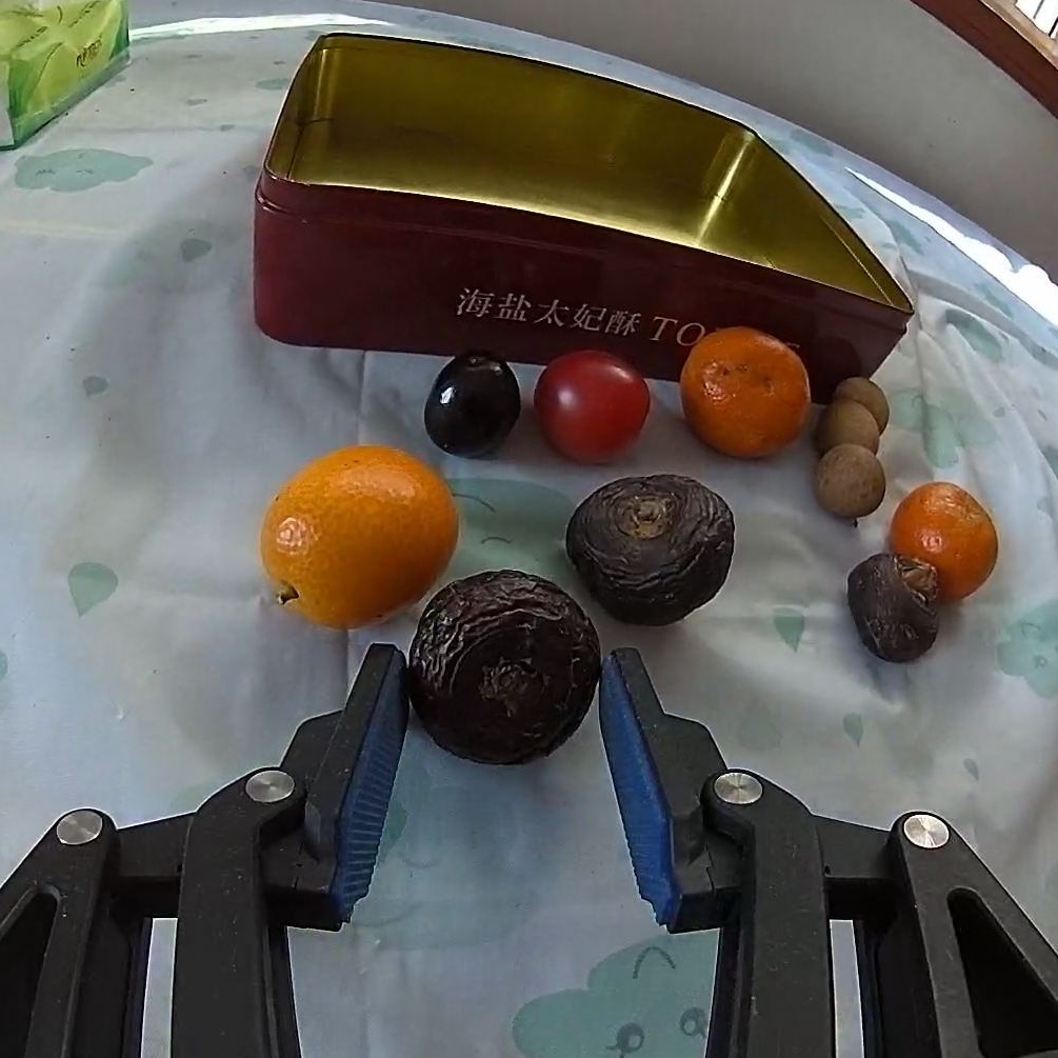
<question>Does the dark wrinkled fruit located at (506, 658) fit in 0.021 m of space side to side? (Y/N)</question>
<answer>N</answer>
<question>Tell me how far into the scene the red tomato sits, measured from the camera. I need it in m. No need to be exact. Leave out the unit.</question>
<answer>0.16</answer>
<question>In this image, is the red tomato narrower than 0.063 m? (Y/N)</question>
<answer>Y</answer>
<question>Say how far the dark wrinkled fruit located at (506, 658) is from the red tomato located at (589, 397). I need it in m. No need to be exact. Leave out the unit.</question>
<answer>0.08</answer>
